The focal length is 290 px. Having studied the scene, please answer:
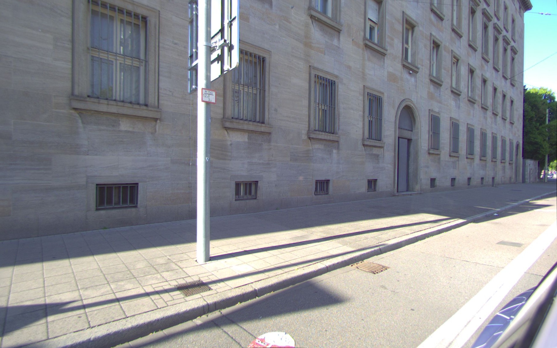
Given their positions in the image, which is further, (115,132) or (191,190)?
(191,190)

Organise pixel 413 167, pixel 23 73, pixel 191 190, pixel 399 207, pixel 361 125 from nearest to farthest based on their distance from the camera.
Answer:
1. pixel 23 73
2. pixel 191 190
3. pixel 399 207
4. pixel 361 125
5. pixel 413 167

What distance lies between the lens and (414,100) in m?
14.9

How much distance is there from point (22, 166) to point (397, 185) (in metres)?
13.6

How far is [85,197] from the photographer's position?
5.77m

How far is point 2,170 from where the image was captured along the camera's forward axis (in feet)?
16.3

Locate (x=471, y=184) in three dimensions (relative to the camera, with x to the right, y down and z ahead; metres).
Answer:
(14.51, 0.97, 21.20)

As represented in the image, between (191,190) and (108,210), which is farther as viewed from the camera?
(191,190)

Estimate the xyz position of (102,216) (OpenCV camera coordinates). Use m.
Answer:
(-3.55, 0.91, 5.94)

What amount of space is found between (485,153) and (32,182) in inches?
1097

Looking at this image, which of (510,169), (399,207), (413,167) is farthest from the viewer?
(510,169)

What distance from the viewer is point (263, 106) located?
873cm

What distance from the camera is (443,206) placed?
10.9 metres

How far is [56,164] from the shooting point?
17.9 ft

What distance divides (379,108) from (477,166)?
14.4 metres

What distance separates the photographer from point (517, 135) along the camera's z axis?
100ft

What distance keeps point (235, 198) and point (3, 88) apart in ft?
17.1

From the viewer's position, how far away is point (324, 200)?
10505 millimetres

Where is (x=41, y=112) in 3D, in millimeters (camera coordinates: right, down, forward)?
(-4302, -1041, 5323)

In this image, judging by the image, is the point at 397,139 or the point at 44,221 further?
the point at 397,139

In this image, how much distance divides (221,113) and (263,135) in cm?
152

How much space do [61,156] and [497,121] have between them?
104 ft

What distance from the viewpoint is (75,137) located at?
5.66 m
